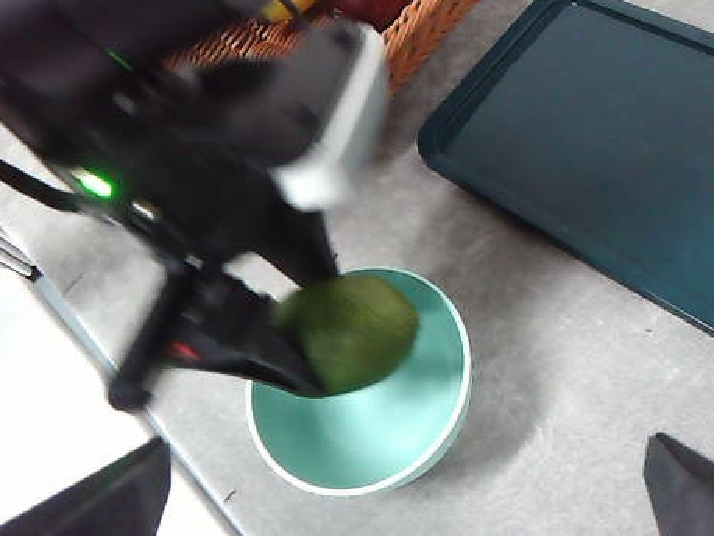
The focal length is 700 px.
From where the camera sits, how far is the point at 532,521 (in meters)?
0.335

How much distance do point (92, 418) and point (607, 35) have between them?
16.33 inches

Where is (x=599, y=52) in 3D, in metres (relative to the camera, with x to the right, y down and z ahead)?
(0.155, -0.138, 0.445)

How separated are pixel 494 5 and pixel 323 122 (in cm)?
35.2

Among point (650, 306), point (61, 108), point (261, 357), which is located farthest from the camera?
point (650, 306)

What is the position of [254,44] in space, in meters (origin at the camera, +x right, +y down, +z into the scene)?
(-0.077, -0.169, 0.547)

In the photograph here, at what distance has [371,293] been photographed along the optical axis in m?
0.292

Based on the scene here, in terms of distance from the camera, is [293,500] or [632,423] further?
[293,500]

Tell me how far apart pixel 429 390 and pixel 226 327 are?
160 millimetres

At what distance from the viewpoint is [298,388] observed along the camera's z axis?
0.282m

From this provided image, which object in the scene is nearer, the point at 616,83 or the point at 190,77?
the point at 190,77

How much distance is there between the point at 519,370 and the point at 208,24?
25.5cm

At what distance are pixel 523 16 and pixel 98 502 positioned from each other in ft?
1.492

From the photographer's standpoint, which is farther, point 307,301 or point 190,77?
point 307,301

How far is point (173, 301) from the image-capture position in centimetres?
24.9

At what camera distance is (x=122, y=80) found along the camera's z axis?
0.655 feet

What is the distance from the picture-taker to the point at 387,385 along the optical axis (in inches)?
15.48

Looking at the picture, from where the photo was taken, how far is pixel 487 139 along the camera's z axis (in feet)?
1.467

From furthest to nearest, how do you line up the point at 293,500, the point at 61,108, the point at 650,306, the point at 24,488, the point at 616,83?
the point at 24,488 → the point at 616,83 → the point at 293,500 → the point at 650,306 → the point at 61,108

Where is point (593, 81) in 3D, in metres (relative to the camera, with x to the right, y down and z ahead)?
(0.148, -0.117, 0.436)

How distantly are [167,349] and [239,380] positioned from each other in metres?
0.195

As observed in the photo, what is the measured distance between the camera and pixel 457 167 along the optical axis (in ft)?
1.460

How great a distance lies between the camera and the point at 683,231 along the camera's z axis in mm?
368
